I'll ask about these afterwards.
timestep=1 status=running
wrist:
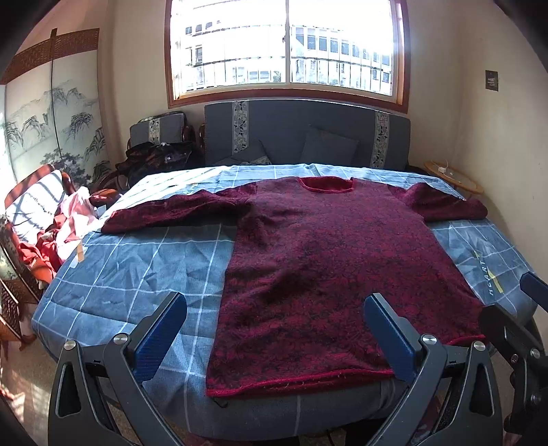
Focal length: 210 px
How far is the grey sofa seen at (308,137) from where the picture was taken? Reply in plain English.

From where the picture was taken, the grey sofa seen at (308,137) is about 1.33 meters away.

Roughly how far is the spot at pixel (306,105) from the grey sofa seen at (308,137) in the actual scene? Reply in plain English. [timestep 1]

Straight-line distance, the spot at pixel (306,105) to the grey sofa seen at (308,137): 0.24 meters.

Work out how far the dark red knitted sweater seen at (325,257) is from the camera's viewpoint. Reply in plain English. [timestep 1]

From the lens, the dark red knitted sweater seen at (325,257) is about 0.34 meters away.

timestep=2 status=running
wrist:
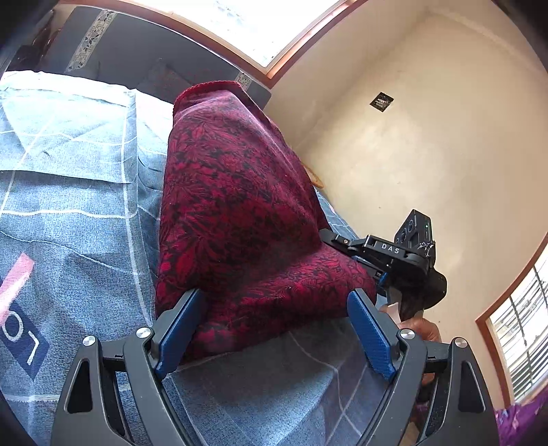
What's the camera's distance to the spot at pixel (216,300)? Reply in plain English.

The z-distance from the camera to the spot at pixel (216,300) is 0.12 meters.

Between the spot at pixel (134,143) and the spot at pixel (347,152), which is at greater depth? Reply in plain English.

Out of the spot at pixel (134,143) and the spot at pixel (347,152), the one further from the camera is the spot at pixel (347,152).

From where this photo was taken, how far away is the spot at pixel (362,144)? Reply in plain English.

By my estimate, the spot at pixel (362,144) is 1.57 meters from the camera.

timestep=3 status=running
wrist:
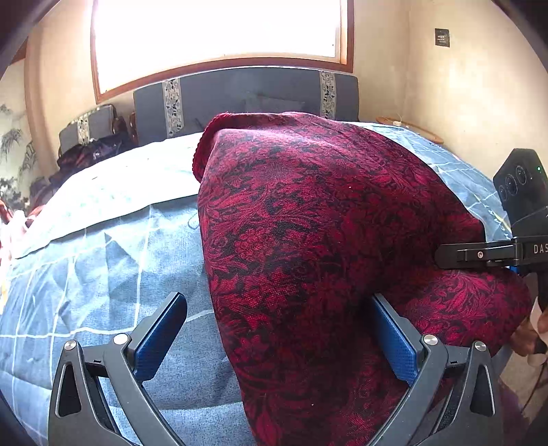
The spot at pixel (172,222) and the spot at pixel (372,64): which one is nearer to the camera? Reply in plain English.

Between the spot at pixel (172,222) and the spot at pixel (372,64), the one that comes first in depth is the spot at pixel (172,222).

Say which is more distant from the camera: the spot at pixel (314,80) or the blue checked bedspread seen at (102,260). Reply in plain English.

Measured from the camera, the farther of the spot at pixel (314,80) and the blue checked bedspread seen at (102,260) is the spot at pixel (314,80).

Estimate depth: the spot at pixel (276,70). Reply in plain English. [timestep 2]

By my estimate, the spot at pixel (276,70) is 1.31 meters from the camera.

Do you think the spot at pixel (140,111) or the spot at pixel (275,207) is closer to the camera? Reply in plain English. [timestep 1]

Between the spot at pixel (140,111) and the spot at pixel (275,207), the one more in the foreground is the spot at pixel (275,207).

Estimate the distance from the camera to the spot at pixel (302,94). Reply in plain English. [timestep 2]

The depth of the spot at pixel (302,94) is 1.54 meters.

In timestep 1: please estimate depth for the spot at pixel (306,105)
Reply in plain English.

Looking through the camera, the spot at pixel (306,105) is about 1.27 meters away.

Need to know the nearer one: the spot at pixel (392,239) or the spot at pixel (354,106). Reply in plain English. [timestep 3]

Of the spot at pixel (392,239) and the spot at pixel (354,106), nearest the camera position is the spot at pixel (392,239).

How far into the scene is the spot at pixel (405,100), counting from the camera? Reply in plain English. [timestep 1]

The spot at pixel (405,100) lies at roughly 1.27 meters from the camera.

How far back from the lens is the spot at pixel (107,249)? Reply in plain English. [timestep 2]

Along the camera's viewing axis, the spot at pixel (107,249) is 0.12 meters out.

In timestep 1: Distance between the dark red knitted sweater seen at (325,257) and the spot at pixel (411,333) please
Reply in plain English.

The dark red knitted sweater seen at (325,257) and the spot at pixel (411,333) are 0.27 meters apart.

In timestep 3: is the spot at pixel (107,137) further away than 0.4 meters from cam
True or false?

True.

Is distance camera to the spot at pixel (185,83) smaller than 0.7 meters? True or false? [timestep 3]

False.

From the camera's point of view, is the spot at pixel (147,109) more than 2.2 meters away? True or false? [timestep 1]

False.

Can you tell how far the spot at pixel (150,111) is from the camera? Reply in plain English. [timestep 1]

The distance between the lens and the spot at pixel (150,111) is 1.41 meters.

